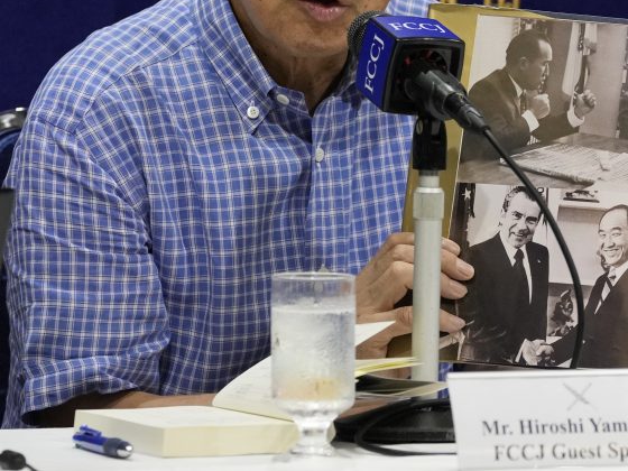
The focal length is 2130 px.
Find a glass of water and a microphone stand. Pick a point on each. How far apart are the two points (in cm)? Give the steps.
Glass of water: pixel (313, 352), depth: about 127.5 cm
Microphone stand: pixel (424, 302), depth: about 137.2 cm
Offset in the image plane: about 6.3 cm
Depth offset = 137.2 - 127.5 = 9.7 cm
Distance = sqrt(offset in the image plane^2 + depth offset^2) = sqrt(6.3^2 + 9.7^2) = 11.6 cm
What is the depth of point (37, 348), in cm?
157.6
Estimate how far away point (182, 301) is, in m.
1.673
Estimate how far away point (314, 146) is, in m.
1.734
